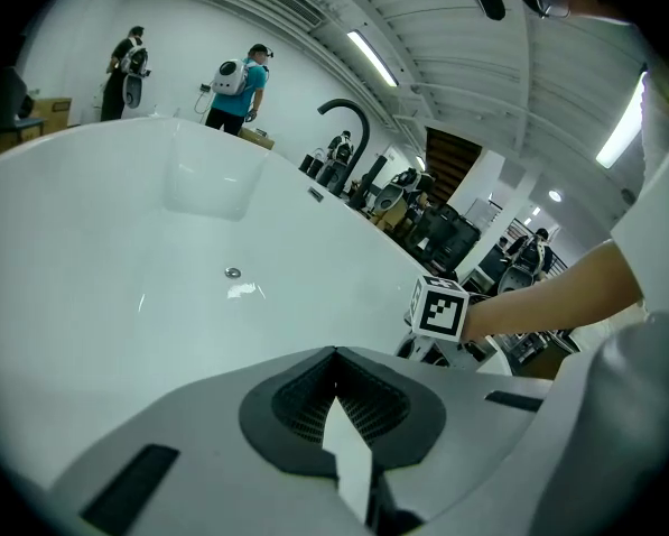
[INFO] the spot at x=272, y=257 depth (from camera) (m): 0.69
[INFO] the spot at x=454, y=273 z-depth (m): 2.33
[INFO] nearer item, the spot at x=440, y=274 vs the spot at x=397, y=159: spot at x=440, y=274
